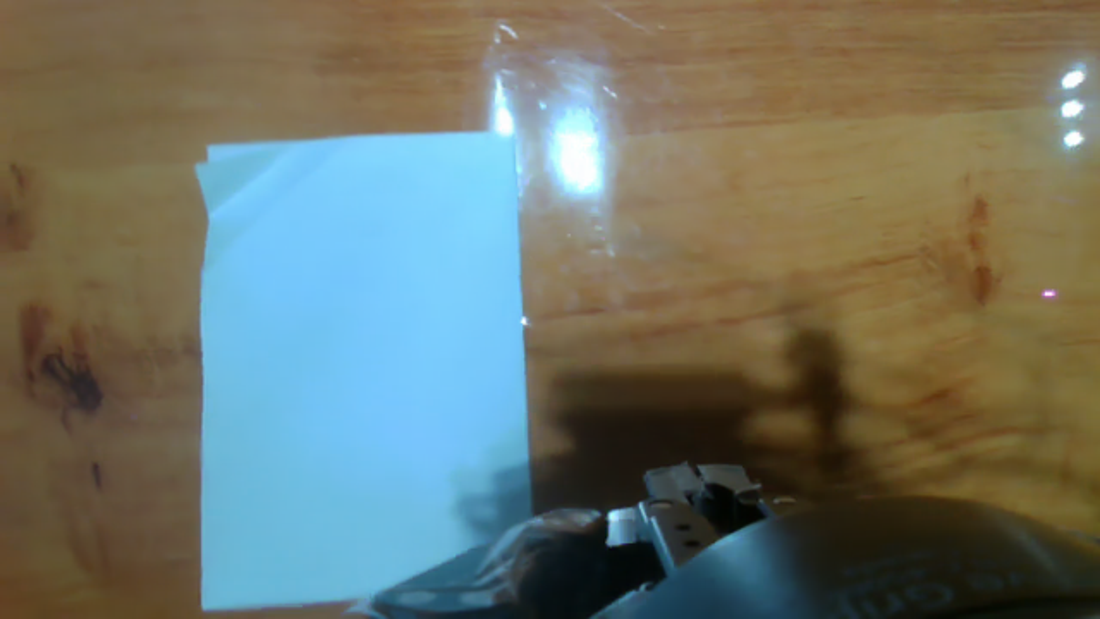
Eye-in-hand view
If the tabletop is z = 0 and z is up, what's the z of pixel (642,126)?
0 mm
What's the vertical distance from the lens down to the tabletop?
380 mm
